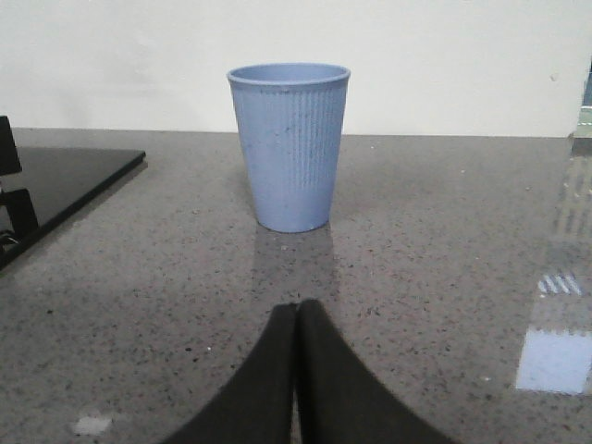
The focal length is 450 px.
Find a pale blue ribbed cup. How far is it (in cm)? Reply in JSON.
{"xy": [289, 104], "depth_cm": 27.9}
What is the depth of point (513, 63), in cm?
50.6
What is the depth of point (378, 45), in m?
0.509
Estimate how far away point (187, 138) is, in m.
0.551
